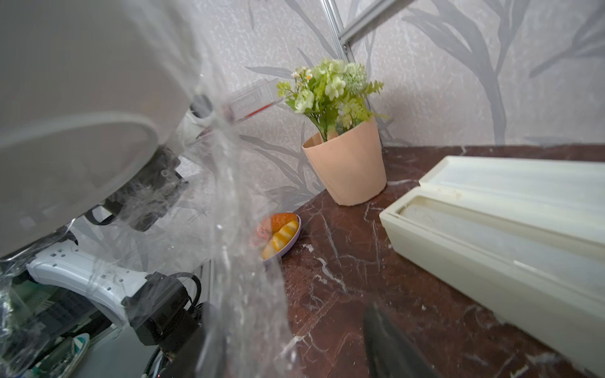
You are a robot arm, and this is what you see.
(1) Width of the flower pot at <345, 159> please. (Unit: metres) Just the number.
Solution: 0.16
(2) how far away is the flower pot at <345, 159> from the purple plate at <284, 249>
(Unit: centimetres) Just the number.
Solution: 25
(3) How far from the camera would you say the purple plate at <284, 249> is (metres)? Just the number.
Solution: 0.51
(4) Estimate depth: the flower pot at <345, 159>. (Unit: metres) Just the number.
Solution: 0.49
